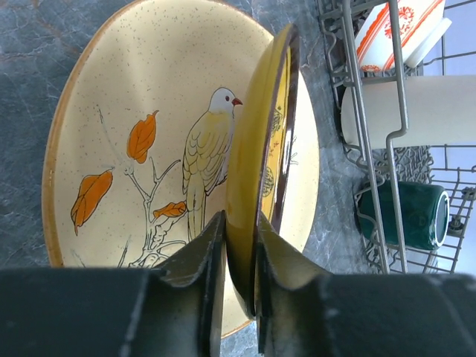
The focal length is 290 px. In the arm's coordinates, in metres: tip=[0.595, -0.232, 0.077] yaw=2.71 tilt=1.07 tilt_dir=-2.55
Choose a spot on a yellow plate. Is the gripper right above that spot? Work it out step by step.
Yellow plate: at (260, 156)
Spot straight below the gripper: (195, 208)
Gap right in the image ~ -0.026 m (measured in the arm's xy plane; from this camera angle, the point appears right of the landing spot)
Gap up in the image ~ 0.029 m
Image right, in the arm's axes = (cos(yaw), sin(yaw)) = (cos(2.71), sin(2.71)) = (-0.908, 0.418)
Image up, in the arm's axes = (-sin(yaw), cos(yaw)) = (-0.418, -0.908)
Move = gap right * image right + gap up * image up = -0.026 * (-0.908, 0.418) + 0.029 * (-0.418, -0.908) = (0.011, -0.037) m
Goal = tip + move = (0.595, -0.232) + (0.011, -0.037) = (0.606, -0.269) m
Length of the move = sqrt(0.011**2 + (-0.037)**2) = 0.039 m
Lined up (within 0.02 m)? 0.039 >= 0.02, so no
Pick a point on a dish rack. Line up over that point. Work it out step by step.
Dish rack: at (346, 14)
Spot straight below the gripper: (195, 208)
Gap right in the image ~ 0.112 m
Gap up in the image ~ 0.143 m
Image right, in the arm's axes = (cos(yaw), sin(yaw)) = (cos(2.71), sin(2.71)) = (-0.908, 0.418)
Image up, in the arm's axes = (-sin(yaw), cos(yaw)) = (-0.418, -0.908)
Move = gap right * image right + gap up * image up = 0.112 * (-0.908, 0.418) + 0.143 * (-0.418, -0.908) = (-0.161, -0.083) m
Goal = tip + move = (0.595, -0.232) + (-0.161, -0.083) = (0.434, -0.315) m
Length of the move = sqrt((-0.161)**2 + (-0.083)**2) = 0.181 m
Lined up to begin with (within 0.02 m)? 0.181 >= 0.02, so no
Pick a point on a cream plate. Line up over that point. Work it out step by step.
Cream plate: at (167, 65)
Spot straight below the gripper: (195, 208)
Gap right in the image ~ -0.025 m
Gap up in the image ~ 0.078 m
Image right, in the arm's axes = (cos(yaw), sin(yaw)) = (cos(2.71), sin(2.71)) = (-0.908, 0.418)
Image up, in the arm's axes = (-sin(yaw), cos(yaw)) = (-0.418, -0.908)
Move = gap right * image right + gap up * image up = -0.025 * (-0.908, 0.418) + 0.078 * (-0.418, -0.908) = (-0.010, -0.081) m
Goal = tip + move = (0.595, -0.232) + (-0.010, -0.081) = (0.585, -0.313) m
Length of the move = sqrt((-0.010)**2 + (-0.081)**2) = 0.082 m
Lined up to begin with (within 0.02 m)? 0.082 >= 0.02, so no
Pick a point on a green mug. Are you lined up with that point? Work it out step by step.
Green mug: at (424, 202)
Spot straight below the gripper: (195, 208)
Gap right in the image ~ 0.289 m
Gap up in the image ~ -0.015 m (measured in the arm's xy plane; from this camera angle, the point appears above the landing spot)
Image right, in the arm's axes = (cos(yaw), sin(yaw)) = (cos(2.71), sin(2.71)) = (-0.908, 0.418)
Image up, in the arm's axes = (-sin(yaw), cos(yaw)) = (-0.418, -0.908)
Move = gap right * image right + gap up * image up = 0.289 * (-0.908, 0.418) + (-0.015) * (-0.418, -0.908) = (-0.256, 0.134) m
Goal = tip + move = (0.595, -0.232) + (-0.256, 0.134) = (0.339, -0.098) m
Length of the move = sqrt((-0.256)**2 + 0.134**2) = 0.289 m
Lined up (within 0.02 m)? 0.289 >= 0.02, so no
